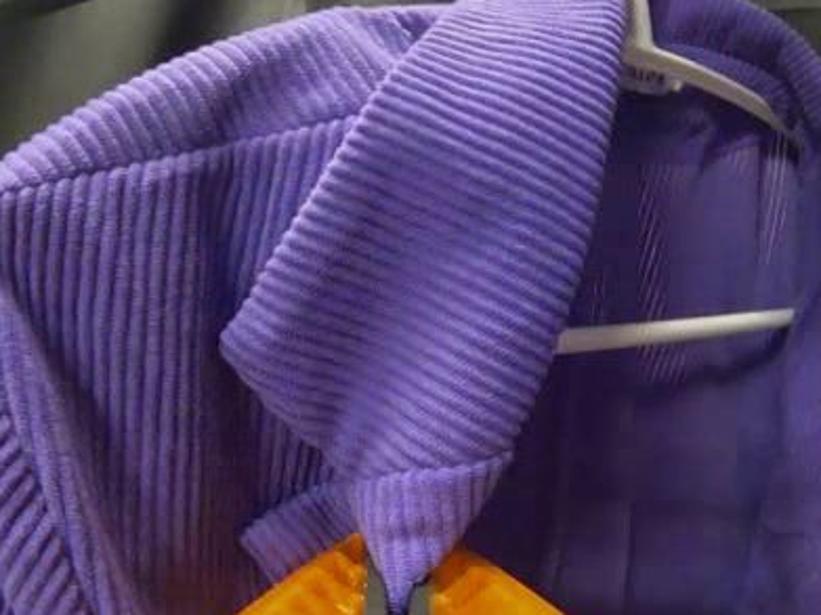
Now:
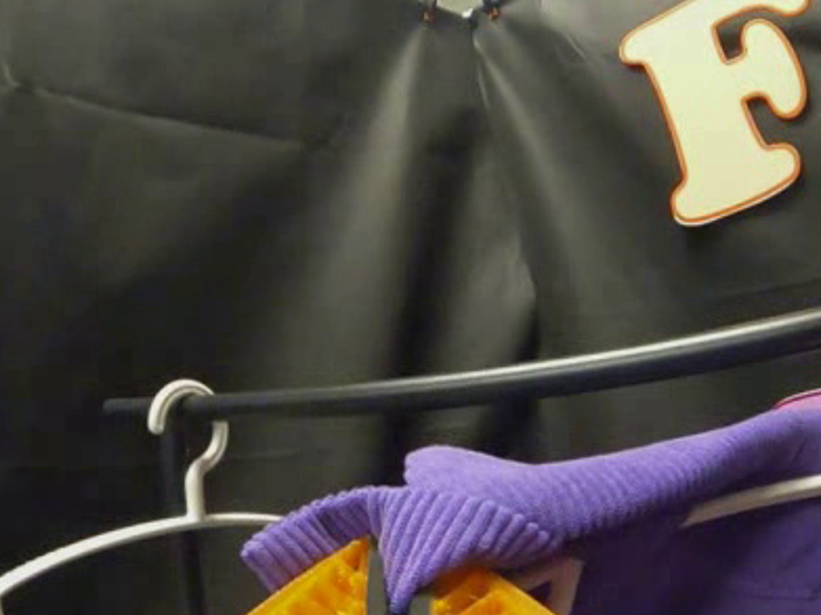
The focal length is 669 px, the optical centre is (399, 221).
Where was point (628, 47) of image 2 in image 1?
out of view
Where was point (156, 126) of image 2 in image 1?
out of view
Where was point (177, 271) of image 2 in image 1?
out of view
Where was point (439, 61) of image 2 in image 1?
out of view
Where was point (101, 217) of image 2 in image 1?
out of view
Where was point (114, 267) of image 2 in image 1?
out of view
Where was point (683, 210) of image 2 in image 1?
out of view
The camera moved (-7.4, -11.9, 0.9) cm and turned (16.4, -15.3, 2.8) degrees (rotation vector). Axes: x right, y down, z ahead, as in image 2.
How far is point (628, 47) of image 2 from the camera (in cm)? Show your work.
Same point in image 1: out of view, so can't triangulate
Estimated depth ≈ 82.0 cm
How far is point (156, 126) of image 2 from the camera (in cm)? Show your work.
Same point in image 1: out of view, so can't triangulate
Estimated depth ≈ 63.1 cm
